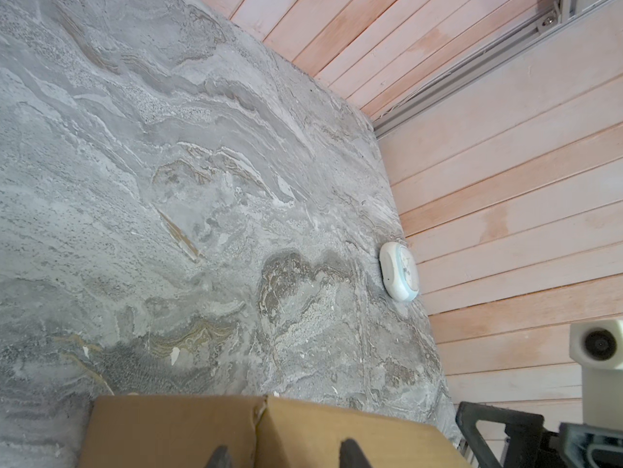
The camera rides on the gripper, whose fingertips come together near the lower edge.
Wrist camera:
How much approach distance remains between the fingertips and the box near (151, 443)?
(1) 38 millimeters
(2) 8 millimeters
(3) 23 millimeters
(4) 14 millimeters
1

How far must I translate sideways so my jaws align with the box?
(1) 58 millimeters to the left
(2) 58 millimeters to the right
1

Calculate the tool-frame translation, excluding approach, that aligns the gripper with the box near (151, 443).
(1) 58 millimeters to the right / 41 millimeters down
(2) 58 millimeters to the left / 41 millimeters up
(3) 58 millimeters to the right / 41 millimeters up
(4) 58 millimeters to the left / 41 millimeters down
4

